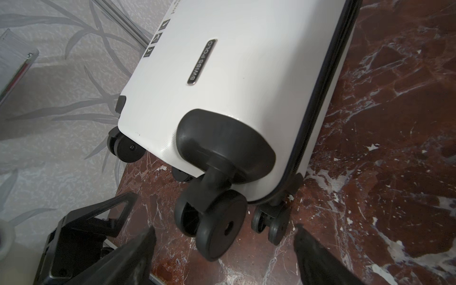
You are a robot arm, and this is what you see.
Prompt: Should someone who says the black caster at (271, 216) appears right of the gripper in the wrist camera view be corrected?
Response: No.

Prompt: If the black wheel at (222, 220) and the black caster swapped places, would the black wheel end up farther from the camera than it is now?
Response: Yes.

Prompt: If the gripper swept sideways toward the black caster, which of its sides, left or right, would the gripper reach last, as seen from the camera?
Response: Right.

